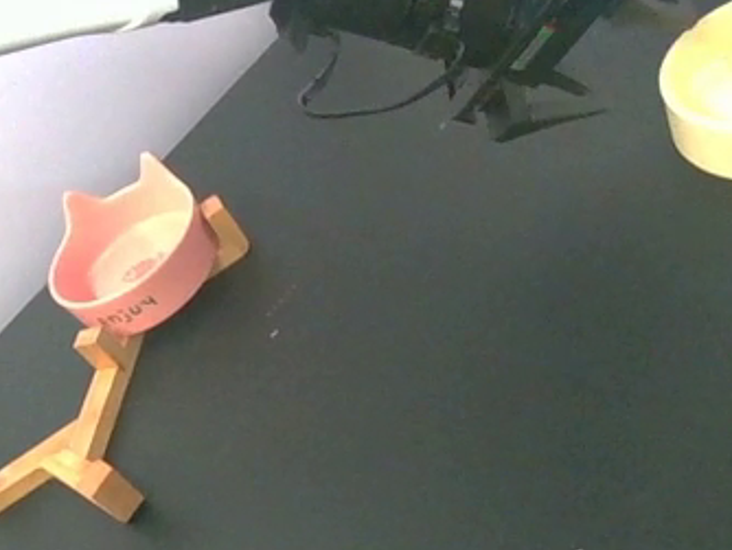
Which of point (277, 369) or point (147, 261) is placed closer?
point (277, 369)

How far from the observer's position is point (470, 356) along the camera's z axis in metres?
0.490

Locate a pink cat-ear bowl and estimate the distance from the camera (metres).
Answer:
(128, 250), 0.662 metres

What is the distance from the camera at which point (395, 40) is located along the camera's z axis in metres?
0.433

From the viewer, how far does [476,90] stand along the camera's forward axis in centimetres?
47.0

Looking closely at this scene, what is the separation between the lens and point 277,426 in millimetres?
512

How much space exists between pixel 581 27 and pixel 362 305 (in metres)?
0.212

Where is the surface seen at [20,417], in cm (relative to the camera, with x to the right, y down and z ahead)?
(-26.2, 10.8, 62.6)

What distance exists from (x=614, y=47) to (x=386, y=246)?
21.7 centimetres

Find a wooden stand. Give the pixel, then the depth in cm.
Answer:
(77,437), 55.4 cm

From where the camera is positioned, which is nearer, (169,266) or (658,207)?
(658,207)

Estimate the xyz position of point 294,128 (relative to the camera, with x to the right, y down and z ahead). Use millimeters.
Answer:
(-61, -123, 739)

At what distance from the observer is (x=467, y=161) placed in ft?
2.005

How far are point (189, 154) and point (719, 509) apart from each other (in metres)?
0.561

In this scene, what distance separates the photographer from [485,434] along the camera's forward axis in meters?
0.449

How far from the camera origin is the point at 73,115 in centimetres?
81.0

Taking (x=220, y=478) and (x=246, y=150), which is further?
(x=246, y=150)

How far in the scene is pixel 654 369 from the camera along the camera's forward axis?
436mm

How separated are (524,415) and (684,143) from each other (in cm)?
19.2
